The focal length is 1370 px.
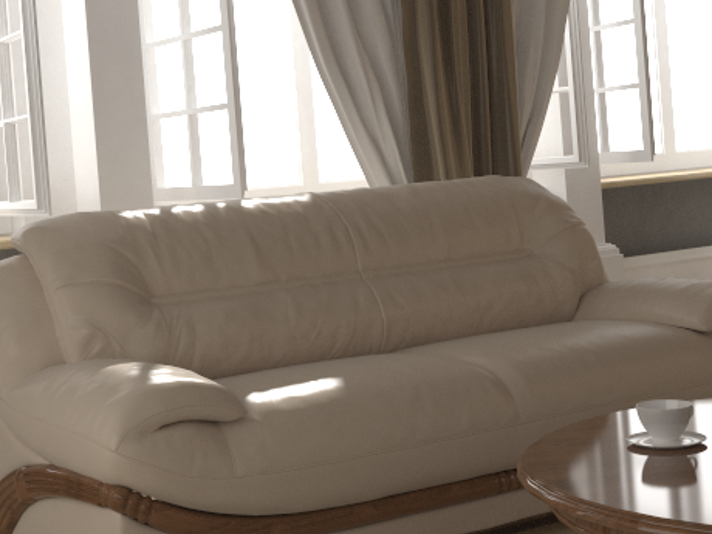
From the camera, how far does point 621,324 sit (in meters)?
3.84

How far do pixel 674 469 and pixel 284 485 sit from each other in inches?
33.8

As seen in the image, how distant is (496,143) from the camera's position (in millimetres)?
5048

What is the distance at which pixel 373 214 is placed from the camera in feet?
13.0

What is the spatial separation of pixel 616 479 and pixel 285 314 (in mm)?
1319

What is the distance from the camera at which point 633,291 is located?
4.07 m

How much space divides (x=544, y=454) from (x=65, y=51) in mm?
2682

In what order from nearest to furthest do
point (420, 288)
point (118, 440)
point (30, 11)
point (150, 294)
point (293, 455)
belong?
point (118, 440) < point (293, 455) < point (150, 294) < point (420, 288) < point (30, 11)

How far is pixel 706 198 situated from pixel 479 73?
2.25m

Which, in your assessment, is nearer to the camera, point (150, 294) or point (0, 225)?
point (150, 294)

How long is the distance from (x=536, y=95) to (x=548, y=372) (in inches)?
80.9

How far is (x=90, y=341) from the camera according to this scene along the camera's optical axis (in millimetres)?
3328

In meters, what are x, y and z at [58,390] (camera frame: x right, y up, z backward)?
(-0.67, -0.28, -3.07)

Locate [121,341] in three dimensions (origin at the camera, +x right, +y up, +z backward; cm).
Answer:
(-58, -18, -336)

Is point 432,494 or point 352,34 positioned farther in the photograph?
point 352,34

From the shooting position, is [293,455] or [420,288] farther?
[420,288]

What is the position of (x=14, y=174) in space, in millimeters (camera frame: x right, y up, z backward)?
(-1152, 312, -4557)

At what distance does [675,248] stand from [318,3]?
275cm

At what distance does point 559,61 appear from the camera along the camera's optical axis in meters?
5.30

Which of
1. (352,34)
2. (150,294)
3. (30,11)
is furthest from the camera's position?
(352,34)

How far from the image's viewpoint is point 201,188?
16.1ft

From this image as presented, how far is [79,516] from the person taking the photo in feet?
9.79

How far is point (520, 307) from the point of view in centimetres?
405
